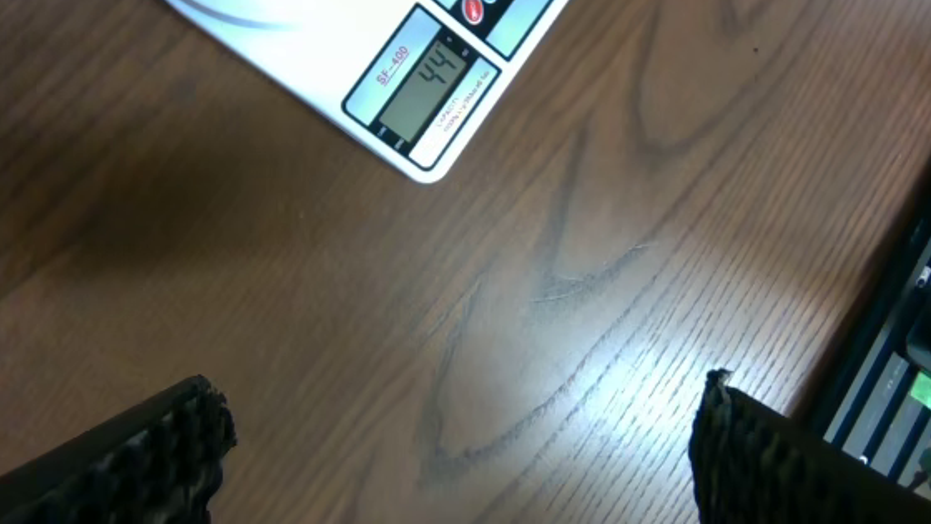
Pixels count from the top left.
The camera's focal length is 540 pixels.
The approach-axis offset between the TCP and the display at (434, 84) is 209 millimetres.
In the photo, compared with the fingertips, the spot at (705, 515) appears lower.
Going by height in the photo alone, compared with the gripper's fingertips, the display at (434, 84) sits higher.
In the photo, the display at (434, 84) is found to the left of the gripper.
